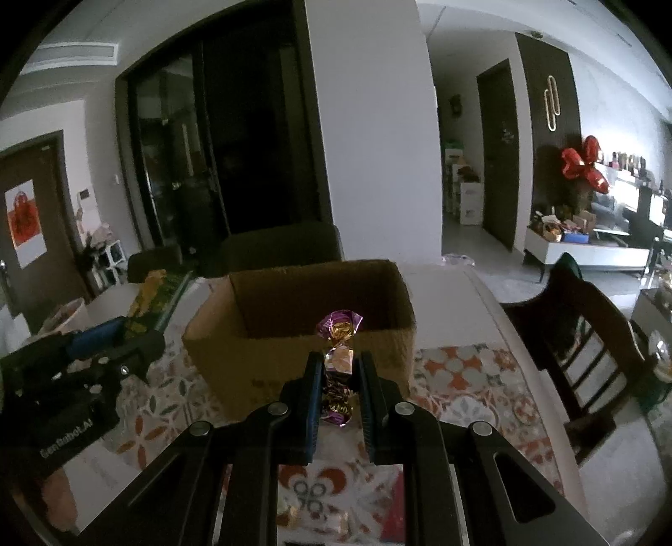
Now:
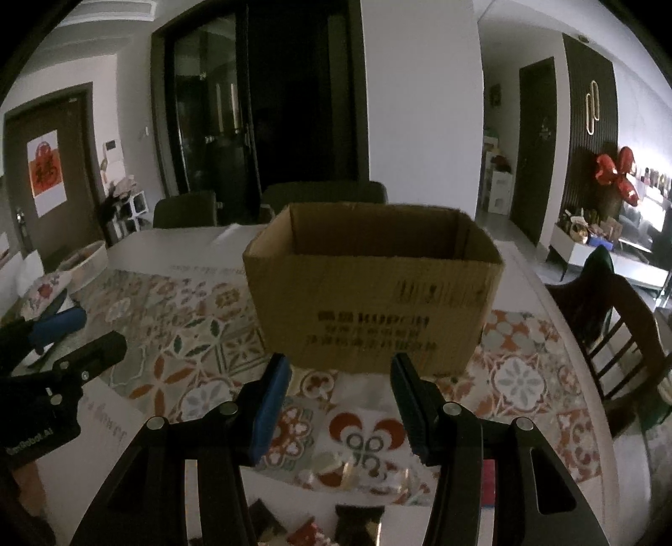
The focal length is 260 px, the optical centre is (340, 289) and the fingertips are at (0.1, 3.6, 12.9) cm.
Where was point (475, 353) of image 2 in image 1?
[419, 396]
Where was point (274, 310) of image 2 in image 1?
[218, 379]
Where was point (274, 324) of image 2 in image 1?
[222, 391]
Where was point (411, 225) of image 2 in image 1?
[342, 282]
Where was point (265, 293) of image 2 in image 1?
[208, 368]
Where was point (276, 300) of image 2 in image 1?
[216, 371]
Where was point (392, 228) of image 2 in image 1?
[324, 286]
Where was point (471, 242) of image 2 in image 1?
[397, 298]
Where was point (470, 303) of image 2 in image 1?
[385, 366]
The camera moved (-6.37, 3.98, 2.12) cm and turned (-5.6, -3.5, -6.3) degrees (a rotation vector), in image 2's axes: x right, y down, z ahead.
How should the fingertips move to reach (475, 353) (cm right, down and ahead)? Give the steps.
Same point in image 1: (419, 396)
Lens distortion: too large to triangulate
Depth ~ 29.2 cm
Right of the camera ~ 17.3 cm
Down from the camera ~ 8.1 cm
From the fingertips = (right, down, depth) - fingertips = (17.3, 8.1, 29.2) - (0.1, 3.6, 12.9) = (17.2, 4.5, 16.3) cm
Is that point where the fingertips would close? no
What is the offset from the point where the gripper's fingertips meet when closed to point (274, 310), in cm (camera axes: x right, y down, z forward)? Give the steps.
Same point in image 1: (218, 379)
Lens distortion: too large to triangulate
Depth ~ 24.1 cm
Right of the camera = (x - centre x) * depth / focal length = (274 - 340) * 24.1 / 260 = -6.1 cm
Down from the camera = (y - centre y) * depth / focal length = (310 - 289) * 24.1 / 260 = 1.9 cm
From the fingertips = (right, down, depth) - fingertips = (-6.1, 1.9, 24.1) - (0.1, 3.6, 12.9) = (-6.2, -1.7, 11.2) cm
Is that point where the fingertips would close? no
